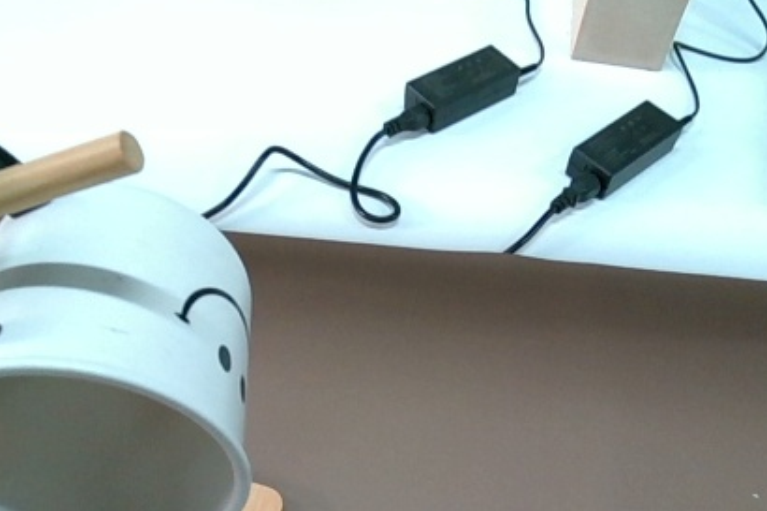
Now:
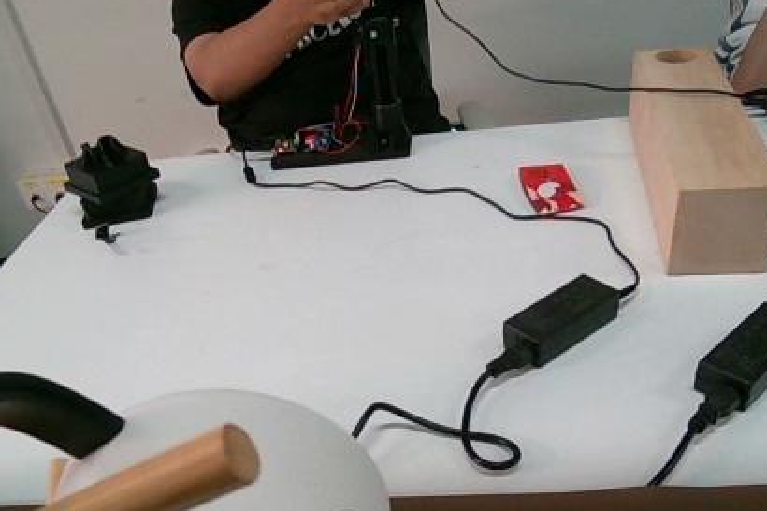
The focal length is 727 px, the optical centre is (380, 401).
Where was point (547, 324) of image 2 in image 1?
[446, 91]
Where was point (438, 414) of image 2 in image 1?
[331, 165]
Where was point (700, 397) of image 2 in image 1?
[567, 181]
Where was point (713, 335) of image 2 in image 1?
[593, 125]
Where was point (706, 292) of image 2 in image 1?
[599, 82]
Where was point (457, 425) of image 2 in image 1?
[347, 178]
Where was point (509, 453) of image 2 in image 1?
[391, 209]
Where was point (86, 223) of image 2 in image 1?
out of view
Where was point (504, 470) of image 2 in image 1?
[383, 224]
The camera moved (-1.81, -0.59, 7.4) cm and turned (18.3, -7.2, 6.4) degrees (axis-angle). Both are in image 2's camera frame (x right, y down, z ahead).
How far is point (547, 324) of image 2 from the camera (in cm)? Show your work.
In image 1: (446, 91)
Lens distortion: small
With the camera's turn undone = (446, 91) rotated by (-18.3, 7.2, -6.4) degrees = (511, 327)
Disparity in x = 511 - 547 = -36 px
Pixels from centre = 511 - 380 = 131 px
Depth = (focal length * move right - pixels from centre * move ahead) / disparity = (727 * (-1.81) - 131 * 7.4) / (-36) = (-1315.87 - 969.4) / (-36) = -2285.27 / (-36) = 63.5 cm
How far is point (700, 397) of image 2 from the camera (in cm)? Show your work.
In image 1: (567, 181)
Lens distortion: small
With the camera's turn undone = (567, 181) rotated by (-18.3, 7.2, -6.4) degrees = (644, 392)
Disparity in x = 644 - 700 = -56 px
Pixels from centre = 644 - 380 = 264 px
Depth = (focal length * move right - pixels from centre * move ahead) / disparity = (727 * (-1.81) - 264 * 7.4) / (-56) = (-1315.87 - 1953.6) / (-56) = -3269.47 / (-56) = 58.4 cm
